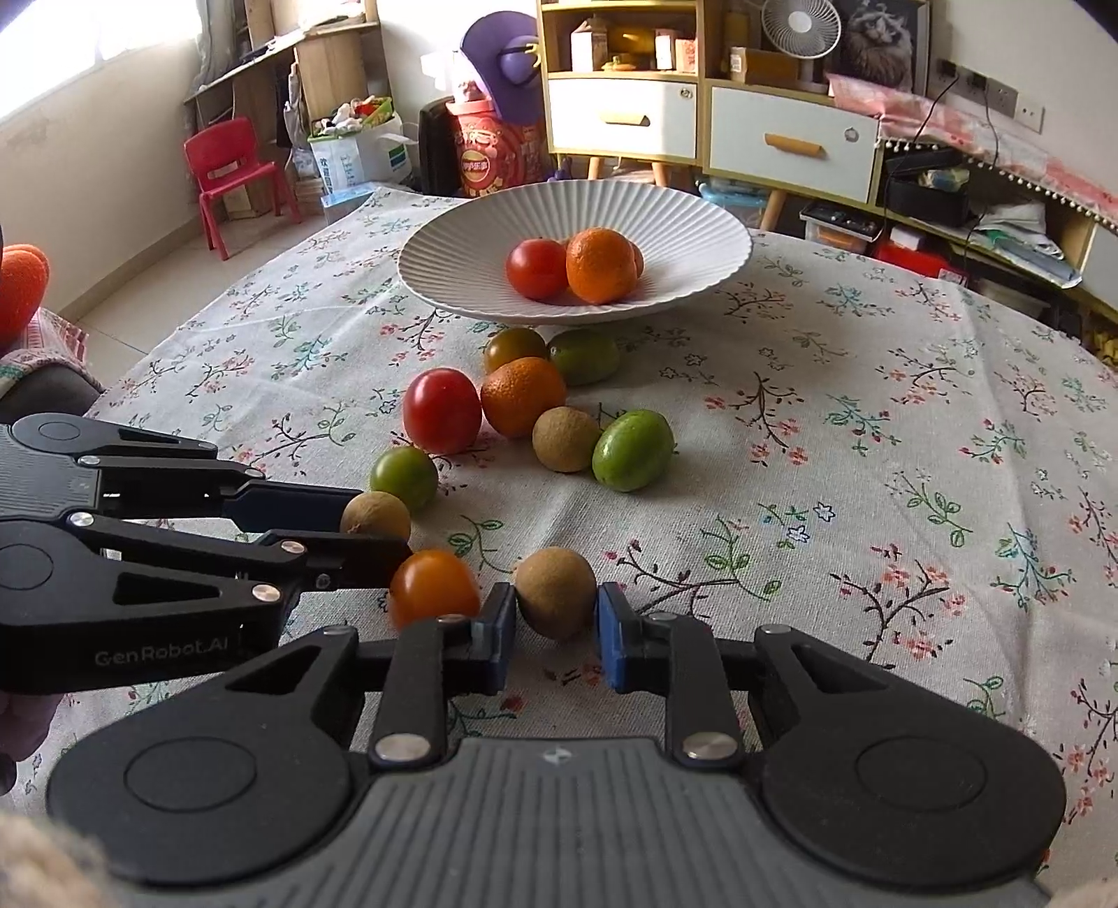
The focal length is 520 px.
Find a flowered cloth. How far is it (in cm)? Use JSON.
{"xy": [894, 471], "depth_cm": 19.3}
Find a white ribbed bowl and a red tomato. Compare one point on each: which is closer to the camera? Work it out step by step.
White ribbed bowl: pixel (692, 244), depth ≈ 29.4 cm
Red tomato: pixel (440, 401), depth ≈ 20.4 cm
Comparison: 20.4 < 29.4
Closer to the camera: red tomato
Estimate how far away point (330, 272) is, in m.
0.375
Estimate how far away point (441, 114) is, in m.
1.150
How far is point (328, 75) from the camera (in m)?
1.255
